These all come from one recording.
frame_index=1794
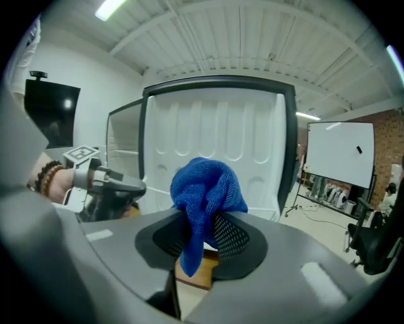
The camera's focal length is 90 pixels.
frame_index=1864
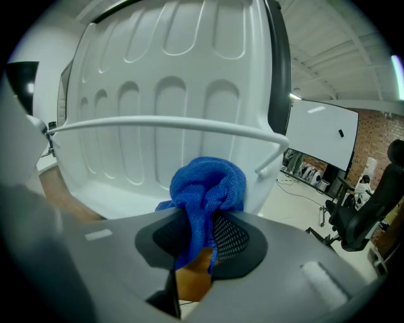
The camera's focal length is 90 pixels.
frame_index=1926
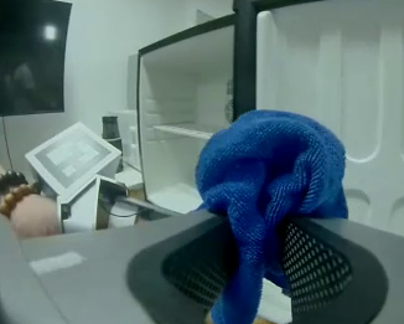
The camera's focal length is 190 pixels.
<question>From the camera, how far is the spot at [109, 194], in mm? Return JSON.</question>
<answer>{"estimate_mm": 165}</answer>
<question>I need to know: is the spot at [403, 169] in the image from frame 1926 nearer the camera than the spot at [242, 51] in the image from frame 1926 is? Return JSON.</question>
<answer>{"estimate": true}</answer>
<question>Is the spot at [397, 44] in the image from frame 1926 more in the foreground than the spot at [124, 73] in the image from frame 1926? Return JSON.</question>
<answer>{"estimate": true}</answer>
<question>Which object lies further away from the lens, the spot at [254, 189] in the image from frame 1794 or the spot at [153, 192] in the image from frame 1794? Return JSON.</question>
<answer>{"estimate": "spot at [153, 192] in the image from frame 1794"}</answer>
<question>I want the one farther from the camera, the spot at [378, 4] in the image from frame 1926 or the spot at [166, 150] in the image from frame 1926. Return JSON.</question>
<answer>{"estimate": "spot at [166, 150] in the image from frame 1926"}</answer>
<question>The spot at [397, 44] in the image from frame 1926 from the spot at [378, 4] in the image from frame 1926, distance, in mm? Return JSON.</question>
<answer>{"estimate_mm": 44}</answer>
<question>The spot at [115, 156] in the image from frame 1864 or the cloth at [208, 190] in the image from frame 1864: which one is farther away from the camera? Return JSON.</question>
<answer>{"estimate": "spot at [115, 156] in the image from frame 1864"}</answer>
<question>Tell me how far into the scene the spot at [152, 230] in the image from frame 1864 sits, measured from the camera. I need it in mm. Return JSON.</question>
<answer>{"estimate_mm": 49}</answer>
